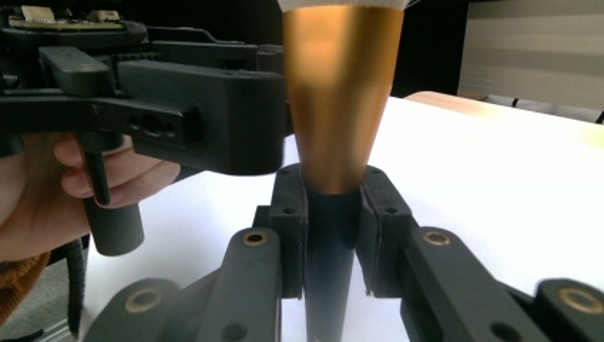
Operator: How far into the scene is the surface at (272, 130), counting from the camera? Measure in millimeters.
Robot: 71
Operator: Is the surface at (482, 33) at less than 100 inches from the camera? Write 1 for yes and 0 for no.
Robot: 1
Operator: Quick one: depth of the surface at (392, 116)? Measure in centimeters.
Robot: 47.8
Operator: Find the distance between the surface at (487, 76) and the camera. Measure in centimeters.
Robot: 147.4
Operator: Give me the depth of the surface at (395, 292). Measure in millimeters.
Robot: 79
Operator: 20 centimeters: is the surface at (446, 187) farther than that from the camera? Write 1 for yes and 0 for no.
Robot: 1
